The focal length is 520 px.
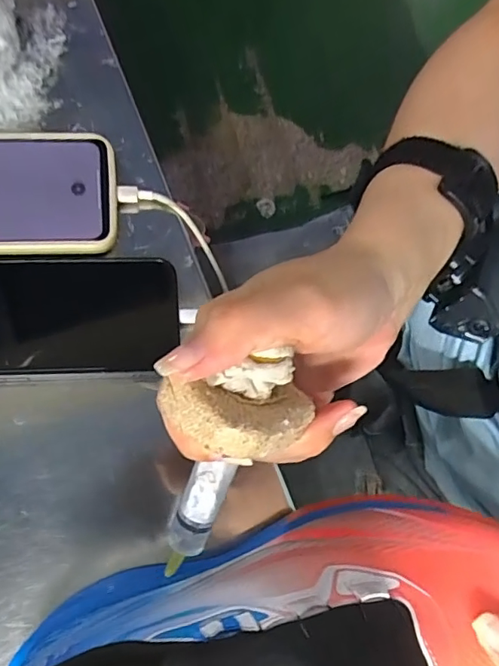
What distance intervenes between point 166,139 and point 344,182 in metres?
0.430

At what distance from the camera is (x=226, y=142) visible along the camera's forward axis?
133.4 centimetres

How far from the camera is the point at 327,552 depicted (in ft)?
0.730

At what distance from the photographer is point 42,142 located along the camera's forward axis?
33.9cm

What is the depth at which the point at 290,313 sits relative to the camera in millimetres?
178

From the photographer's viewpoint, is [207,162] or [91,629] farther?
[207,162]

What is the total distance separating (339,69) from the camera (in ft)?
5.247

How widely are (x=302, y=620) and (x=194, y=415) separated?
0.089 meters

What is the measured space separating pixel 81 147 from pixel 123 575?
0.270m

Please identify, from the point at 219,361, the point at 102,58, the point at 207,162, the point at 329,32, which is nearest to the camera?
the point at 219,361

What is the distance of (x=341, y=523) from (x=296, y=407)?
8.7 cm

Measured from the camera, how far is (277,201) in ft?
4.130

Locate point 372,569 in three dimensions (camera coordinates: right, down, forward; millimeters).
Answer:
(52, 103, 215)

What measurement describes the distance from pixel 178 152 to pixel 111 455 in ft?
3.688

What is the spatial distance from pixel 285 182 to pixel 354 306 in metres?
1.133

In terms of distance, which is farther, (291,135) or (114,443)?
(291,135)

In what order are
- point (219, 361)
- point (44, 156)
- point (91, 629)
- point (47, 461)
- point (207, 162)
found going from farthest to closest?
point (207, 162) → point (44, 156) → point (47, 461) → point (91, 629) → point (219, 361)

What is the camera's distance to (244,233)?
47.69 inches

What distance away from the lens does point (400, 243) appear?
0.233m

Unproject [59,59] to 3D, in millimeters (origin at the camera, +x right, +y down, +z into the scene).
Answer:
(-134, -184, 375)

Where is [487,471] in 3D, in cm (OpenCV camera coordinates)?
(14.9, 9.1, 33.6)

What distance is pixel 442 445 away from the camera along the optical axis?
355 mm

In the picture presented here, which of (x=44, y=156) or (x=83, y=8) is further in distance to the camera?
(x=83, y=8)
